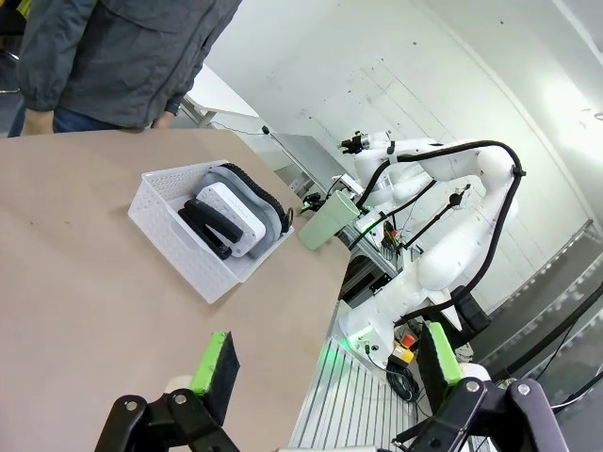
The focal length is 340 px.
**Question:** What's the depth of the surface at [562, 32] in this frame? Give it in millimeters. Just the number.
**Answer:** 1897

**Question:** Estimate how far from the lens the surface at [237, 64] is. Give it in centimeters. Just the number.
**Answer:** 298.5

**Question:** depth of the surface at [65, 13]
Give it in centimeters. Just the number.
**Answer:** 34.0

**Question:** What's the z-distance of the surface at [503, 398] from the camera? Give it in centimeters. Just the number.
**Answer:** 8.6

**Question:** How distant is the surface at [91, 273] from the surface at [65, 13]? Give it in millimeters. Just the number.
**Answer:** 411

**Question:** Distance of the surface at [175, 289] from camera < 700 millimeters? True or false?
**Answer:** true

